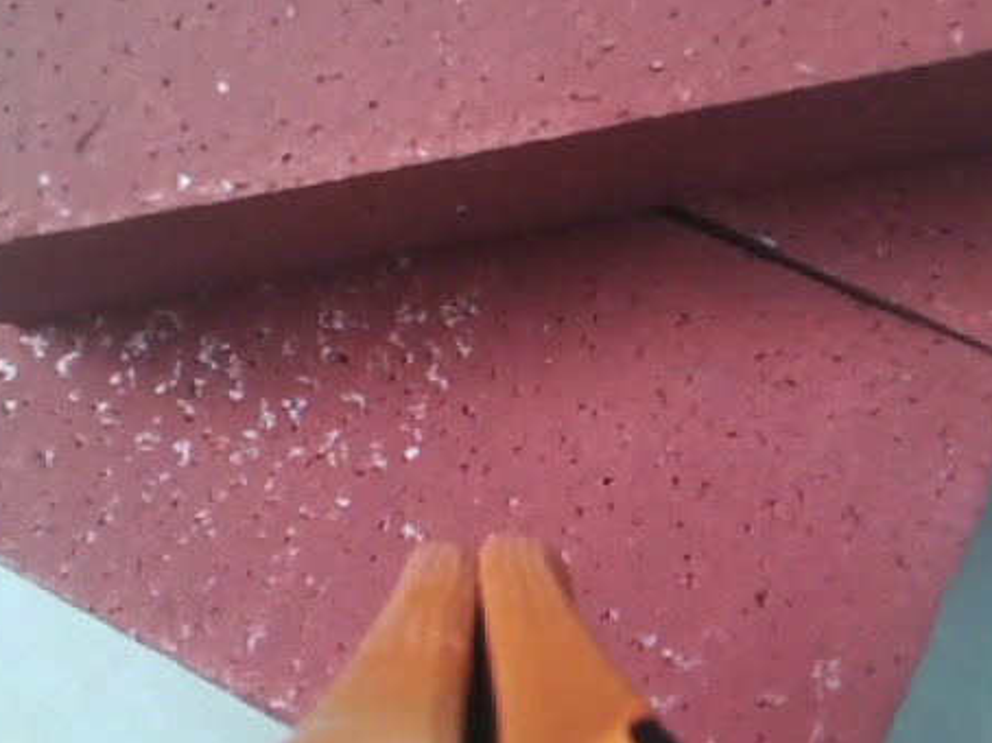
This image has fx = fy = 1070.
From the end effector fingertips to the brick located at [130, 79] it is 11 cm.
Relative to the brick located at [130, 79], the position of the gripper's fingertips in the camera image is lower.
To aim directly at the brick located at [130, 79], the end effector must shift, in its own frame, up.
